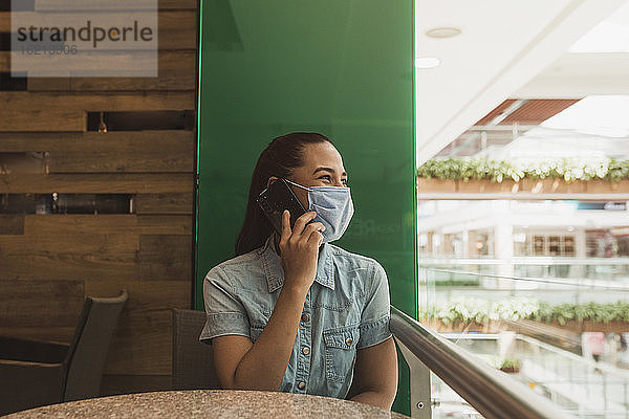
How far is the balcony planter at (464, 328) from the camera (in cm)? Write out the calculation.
Endpoints: (423, 324), (507, 327)
Physical size ≈ 38.3 cm
Size in pixels = sqrt((507 - 423)^2 + (327 - 324)^2) = 84 px
Focal length ≈ 600 px
Distance = focal length * physical size / size in pixels = 600 * 38.3 / 84 = 273.6 cm
